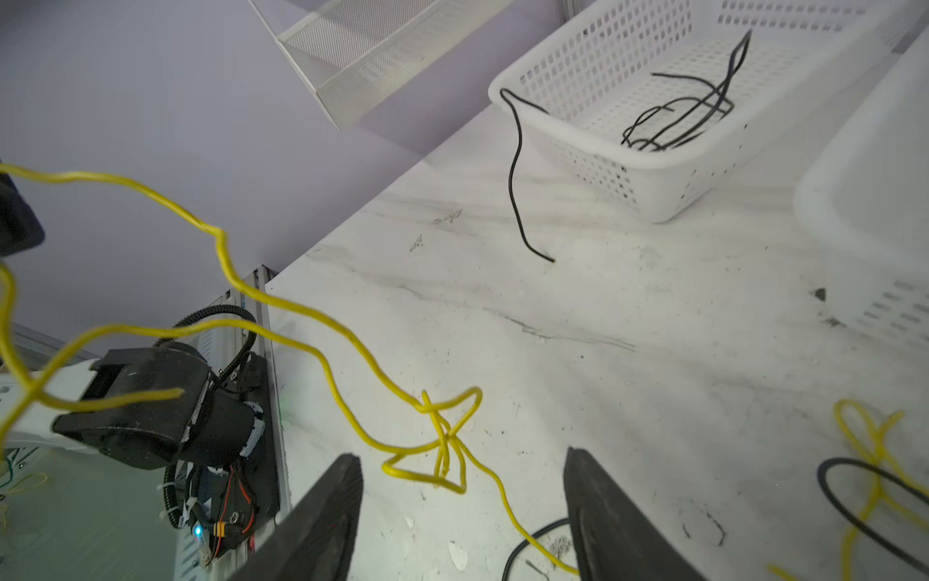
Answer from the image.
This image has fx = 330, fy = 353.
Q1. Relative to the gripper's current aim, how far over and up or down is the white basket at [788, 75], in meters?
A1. 0.220 metres right / 0.104 metres up

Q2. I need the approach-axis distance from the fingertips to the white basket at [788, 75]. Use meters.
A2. 0.183 metres

